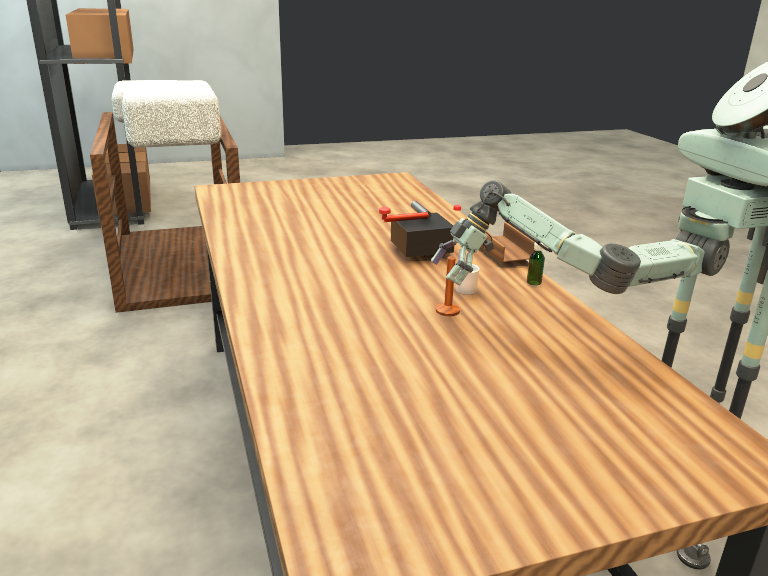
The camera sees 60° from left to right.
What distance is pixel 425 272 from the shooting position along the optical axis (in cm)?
209.9

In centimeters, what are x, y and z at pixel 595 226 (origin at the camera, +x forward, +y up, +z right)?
(499.4, 46.4, 159.4)

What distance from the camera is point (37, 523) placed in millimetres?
2164

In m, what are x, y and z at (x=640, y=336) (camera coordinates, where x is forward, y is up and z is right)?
(3.428, -0.251, 1.327)

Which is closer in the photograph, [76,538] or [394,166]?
[76,538]

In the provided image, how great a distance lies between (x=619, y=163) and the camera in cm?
681.4

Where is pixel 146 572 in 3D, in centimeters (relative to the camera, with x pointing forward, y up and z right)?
(199.6, -85.7, -71.6)

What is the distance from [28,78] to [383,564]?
19.926ft

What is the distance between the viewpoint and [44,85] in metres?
4.24

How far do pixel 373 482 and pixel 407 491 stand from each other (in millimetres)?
65

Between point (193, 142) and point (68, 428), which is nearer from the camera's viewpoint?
point (68, 428)

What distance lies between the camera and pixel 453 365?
1591mm

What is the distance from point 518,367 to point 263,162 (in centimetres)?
533.6

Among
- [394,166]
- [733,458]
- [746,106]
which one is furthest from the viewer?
[394,166]

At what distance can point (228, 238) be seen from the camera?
2.33 m

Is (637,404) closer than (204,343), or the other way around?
(637,404)

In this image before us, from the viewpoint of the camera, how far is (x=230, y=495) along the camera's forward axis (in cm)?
230.2

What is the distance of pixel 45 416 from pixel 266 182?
1340 mm

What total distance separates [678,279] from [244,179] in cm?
369.5

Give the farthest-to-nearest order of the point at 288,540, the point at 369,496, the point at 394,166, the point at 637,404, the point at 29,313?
the point at 394,166 → the point at 29,313 → the point at 637,404 → the point at 369,496 → the point at 288,540

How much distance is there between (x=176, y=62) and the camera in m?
6.07

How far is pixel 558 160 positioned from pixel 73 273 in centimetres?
483.5

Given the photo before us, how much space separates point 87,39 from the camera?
4302 millimetres
